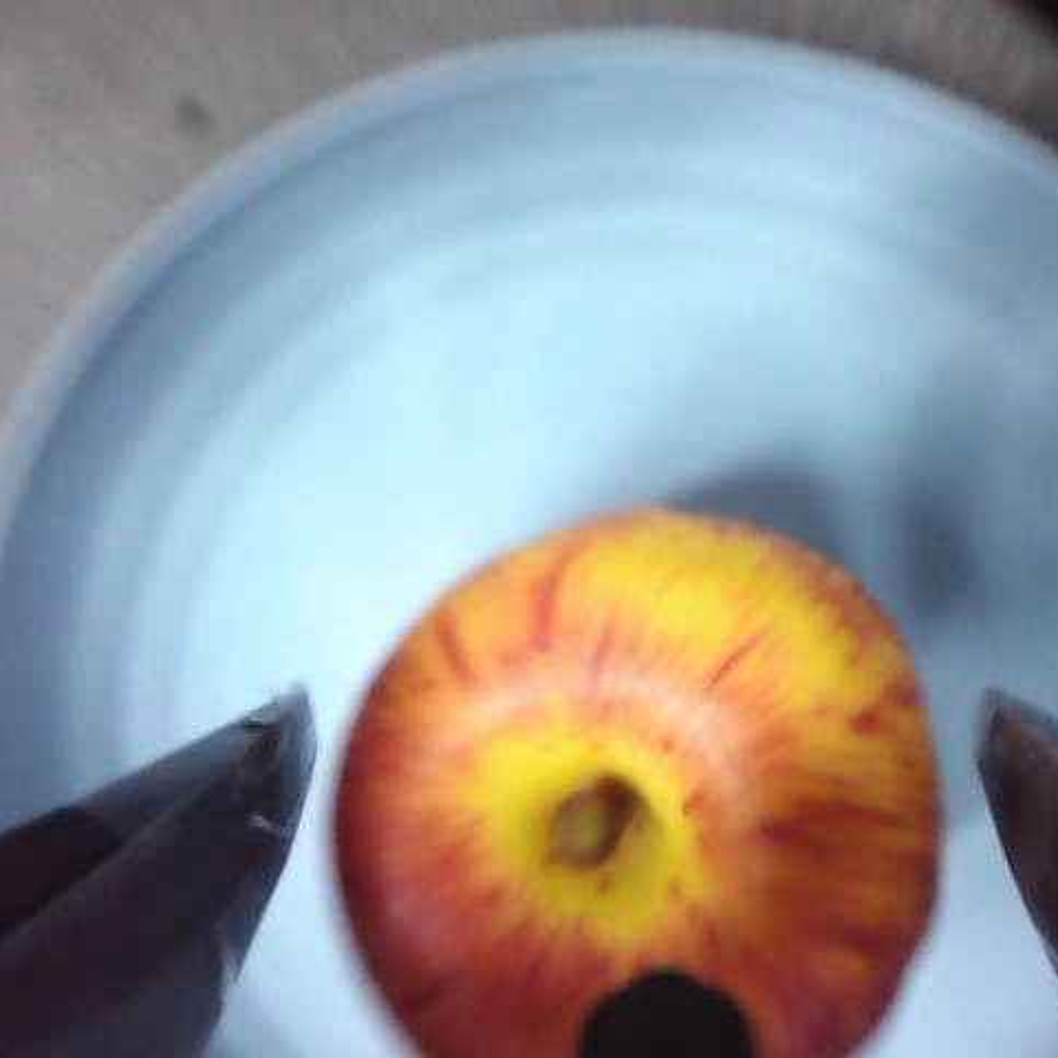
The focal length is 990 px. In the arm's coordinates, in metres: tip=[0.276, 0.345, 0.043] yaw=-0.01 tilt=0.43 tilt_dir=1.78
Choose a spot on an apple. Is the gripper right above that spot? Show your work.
Apple: pixel (640, 754)
Where the gripper would land: (649, 717)
Error right in the picture ≈ 0.003 m
Error up in the picture ≈ 0.003 m
Picture right, in the arm's axes = (cos(yaw), sin(yaw)) = (cos(-0.01), sin(-0.01)) = (1.000, -0.010)
Picture up, in the arm's axes = (-sin(yaw), cos(yaw)) = (0.010, 1.000)
Move = error right * picture right + error up * picture up = 0.003 * (1.000, -0.010) + 0.003 * (0.010, 1.000) = (0.003, 0.003) m
Target = tip + move = (0.276, 0.345) + (0.003, 0.003) = (0.279, 0.348) m
Distance to move = sqrt(0.003^2 + 0.003^2) = 0.004 m
Lined up (within 0.02 m)? 0.004 < 0.02, so yes
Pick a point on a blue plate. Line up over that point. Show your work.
Blue plate: pixel (536, 285)
Where the gripper would land: (649, 717)
Error right in the picture ≈ -0.020 m
Error up in the picture ≈ 0.064 m
Picture right, in the arm's axes = (cos(yaw), sin(yaw)) = (cos(-0.01), sin(-0.01)) = (1.000, -0.010)
Picture up, in the arm's axes = (-sin(yaw), cos(yaw)) = (0.010, 1.000)
Move = error right * picture right + error up * picture up = -0.020 * (1.000, -0.010) + 0.064 * (0.010, 1.000) = (-0.019, 0.064) m
Target = tip + move = (0.276, 0.345) + (-0.019, 0.064) = (0.257, 0.409) m
Distance to move = sqrt((-0.019)^2 + 0.064^2) = 0.067 m
Lined up before the move (within 0.02 m)? 0.067 >= 0.02, so no
